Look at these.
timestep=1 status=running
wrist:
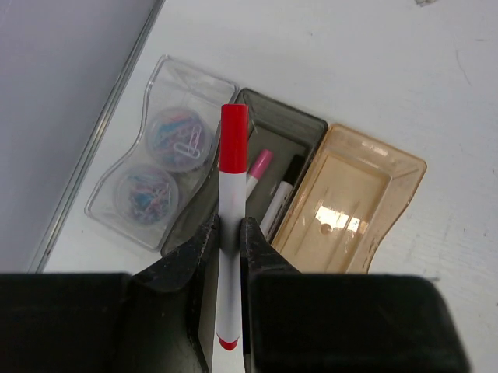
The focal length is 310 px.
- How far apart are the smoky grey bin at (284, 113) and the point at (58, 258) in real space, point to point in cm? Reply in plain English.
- About 29.4 centimetres.
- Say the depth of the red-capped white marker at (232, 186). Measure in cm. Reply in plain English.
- The red-capped white marker at (232, 186) sits about 12.9 centimetres away.
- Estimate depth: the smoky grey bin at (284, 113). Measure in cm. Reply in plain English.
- It's about 26.7 centimetres away.
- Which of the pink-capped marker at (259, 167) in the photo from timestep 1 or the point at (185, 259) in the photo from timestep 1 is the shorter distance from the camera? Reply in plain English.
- Closer: the point at (185, 259) in the photo from timestep 1
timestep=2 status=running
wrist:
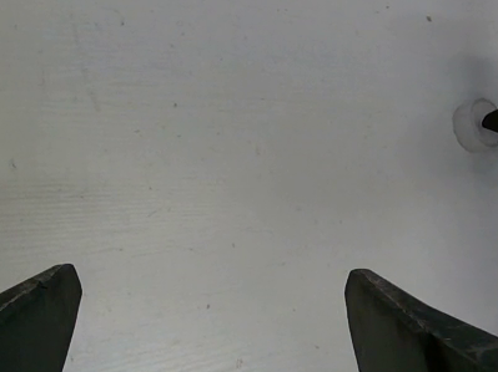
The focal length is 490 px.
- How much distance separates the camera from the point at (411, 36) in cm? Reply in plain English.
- 47.7 centimetres from the camera.
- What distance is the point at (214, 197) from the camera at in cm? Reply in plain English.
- The camera is 33.9 centimetres from the point at (214, 197).
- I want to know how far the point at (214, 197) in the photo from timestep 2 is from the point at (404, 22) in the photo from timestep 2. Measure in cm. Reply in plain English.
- I get 27.0 centimetres.
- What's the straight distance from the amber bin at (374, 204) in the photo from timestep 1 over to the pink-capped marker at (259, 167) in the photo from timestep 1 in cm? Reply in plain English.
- Roughly 11.8 centimetres.
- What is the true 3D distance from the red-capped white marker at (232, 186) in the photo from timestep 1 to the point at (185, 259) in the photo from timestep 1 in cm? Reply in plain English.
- I'd say 4.6 centimetres.
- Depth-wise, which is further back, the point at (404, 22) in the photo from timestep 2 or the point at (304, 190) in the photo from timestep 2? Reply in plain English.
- The point at (404, 22) in the photo from timestep 2.
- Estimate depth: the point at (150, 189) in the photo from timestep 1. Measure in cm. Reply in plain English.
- 28.2 centimetres from the camera.
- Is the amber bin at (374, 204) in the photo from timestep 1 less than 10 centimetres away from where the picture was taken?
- no
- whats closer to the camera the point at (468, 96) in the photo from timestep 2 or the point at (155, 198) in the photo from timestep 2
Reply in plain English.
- The point at (155, 198) in the photo from timestep 2 is closest.
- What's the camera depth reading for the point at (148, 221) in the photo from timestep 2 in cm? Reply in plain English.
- The camera is 31.1 centimetres from the point at (148, 221) in the photo from timestep 2.
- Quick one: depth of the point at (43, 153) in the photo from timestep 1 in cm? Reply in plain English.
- It's roughly 33.4 centimetres from the lens.
